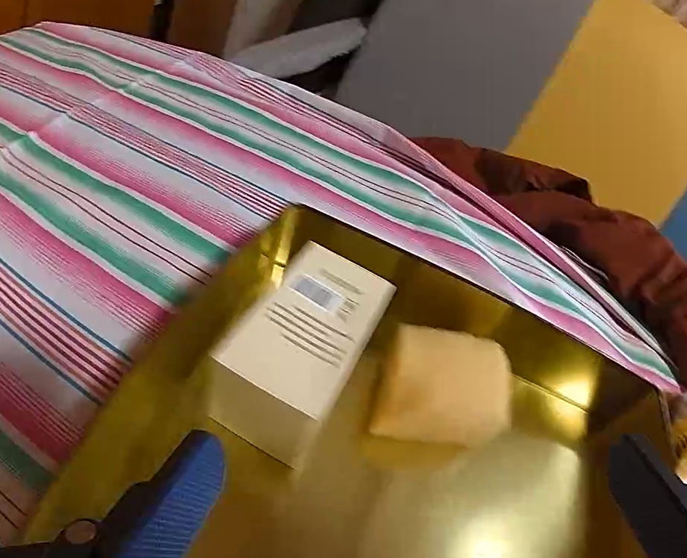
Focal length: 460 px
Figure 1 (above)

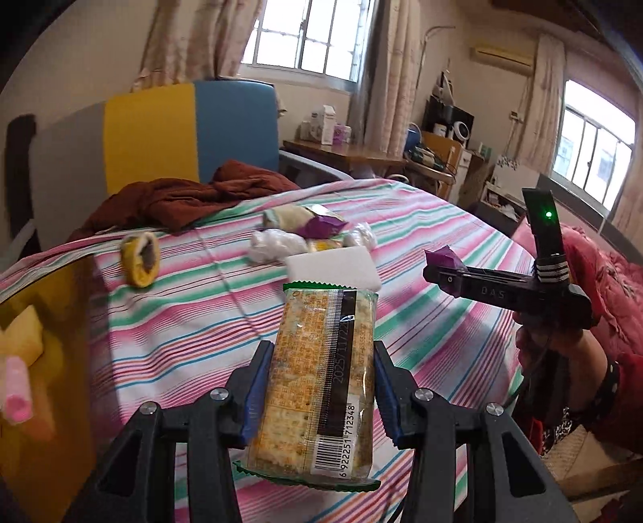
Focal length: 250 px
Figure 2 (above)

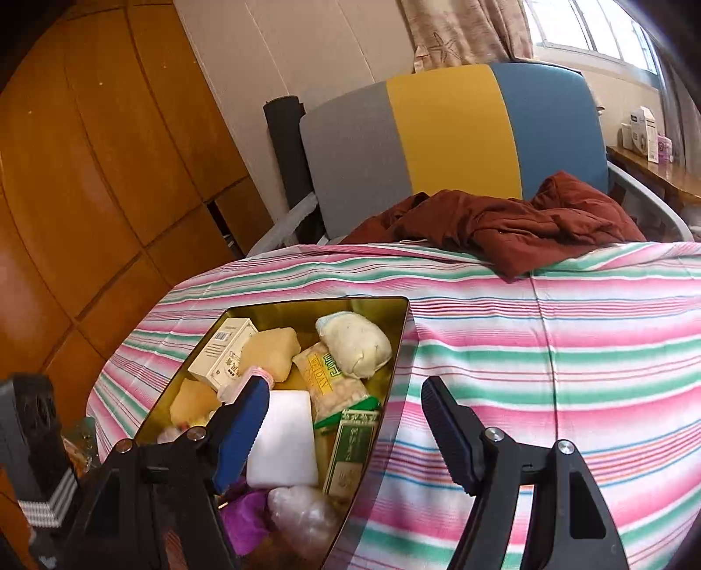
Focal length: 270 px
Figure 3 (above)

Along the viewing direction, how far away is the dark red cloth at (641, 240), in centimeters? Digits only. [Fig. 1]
41.6

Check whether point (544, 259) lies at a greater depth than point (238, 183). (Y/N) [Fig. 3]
N

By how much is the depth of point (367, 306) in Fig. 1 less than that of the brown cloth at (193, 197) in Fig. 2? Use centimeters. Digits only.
14.8

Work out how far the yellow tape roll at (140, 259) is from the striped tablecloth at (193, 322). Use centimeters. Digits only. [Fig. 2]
10.3

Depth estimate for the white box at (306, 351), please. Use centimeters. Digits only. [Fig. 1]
19.9

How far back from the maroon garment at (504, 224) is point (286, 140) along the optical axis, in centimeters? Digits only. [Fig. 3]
69.3

